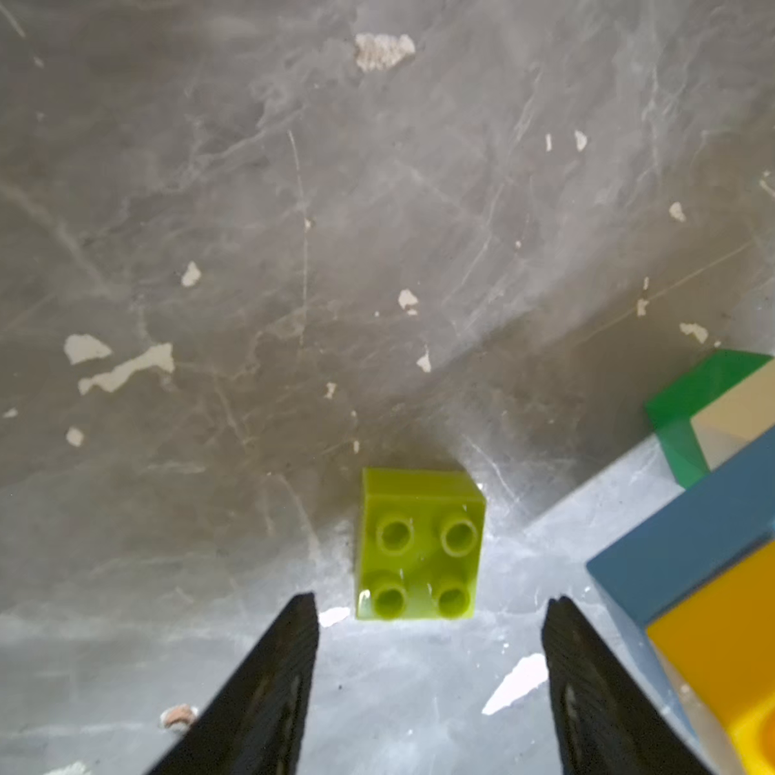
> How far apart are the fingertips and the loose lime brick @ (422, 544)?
1.8cm
